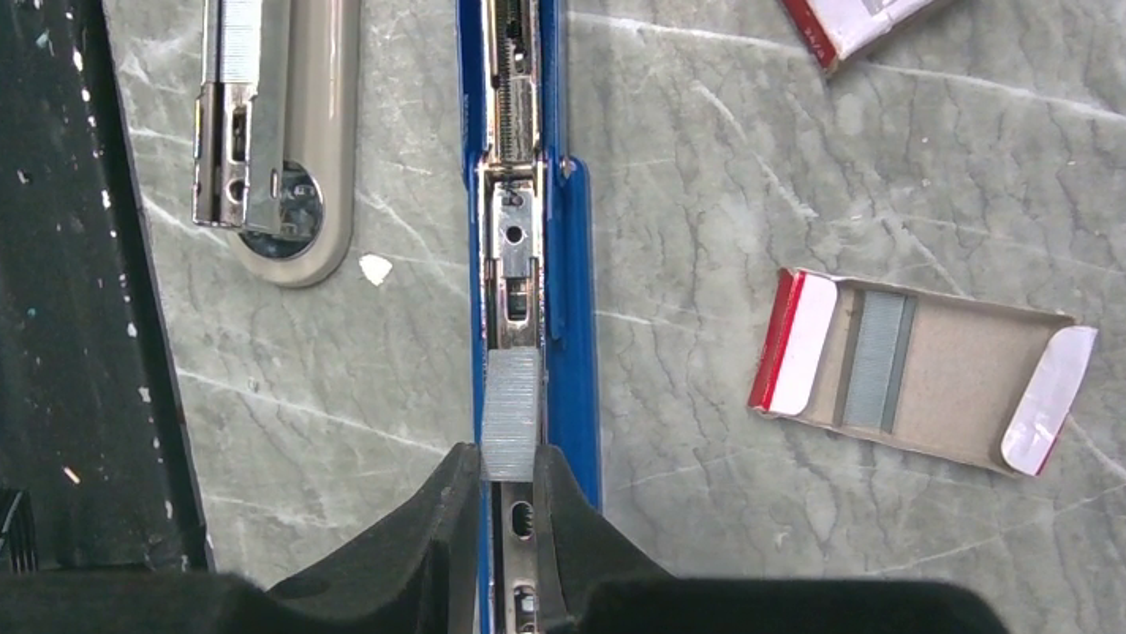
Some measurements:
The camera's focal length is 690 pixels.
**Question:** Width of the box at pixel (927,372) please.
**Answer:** 1.6 in.

